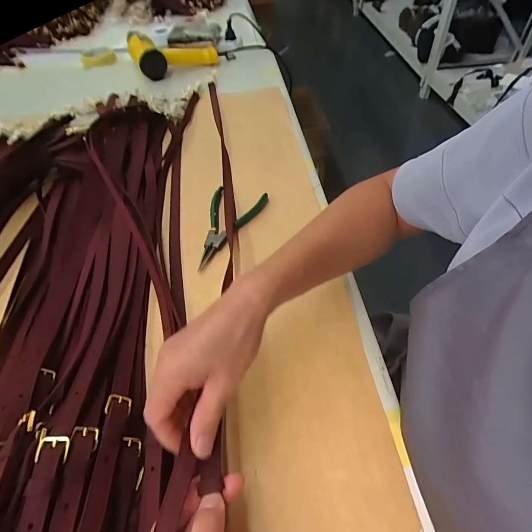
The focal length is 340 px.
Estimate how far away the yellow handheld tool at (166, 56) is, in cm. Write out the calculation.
Edges: (127, 47), (219, 63)
Actual size across the line of sight ≈ 26.2 cm
Apparent size = √((219 - 127)² + (63 - 47)²) = 93 px
Distance from the camera = focal length × actual size / apparent size = 340 × 26.2 / 93 = 95.8 cm
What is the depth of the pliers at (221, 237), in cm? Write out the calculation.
Edges: (268, 197), (198, 269)
Actual size across the line of sight ≈ 15.2 cm
Apparent size = √((268 - 198)² + (269 - 197)²) = 100 px
Distance from the camera = focal length × actual size / apparent size = 340 × 15.2 / 100 = 51.7 cm
